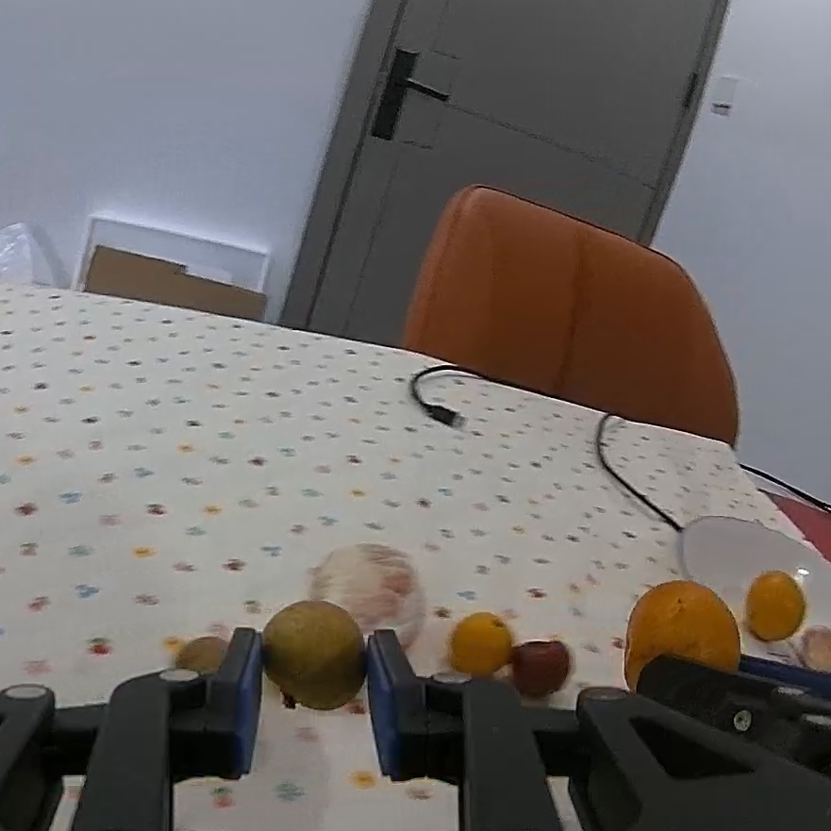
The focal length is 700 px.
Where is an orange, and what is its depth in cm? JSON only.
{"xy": [479, 648], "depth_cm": 25.2}
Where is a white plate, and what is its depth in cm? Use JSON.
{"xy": [726, 555], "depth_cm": 35.7}
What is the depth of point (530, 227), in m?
0.683
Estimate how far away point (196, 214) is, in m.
1.620
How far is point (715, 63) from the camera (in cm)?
139.2
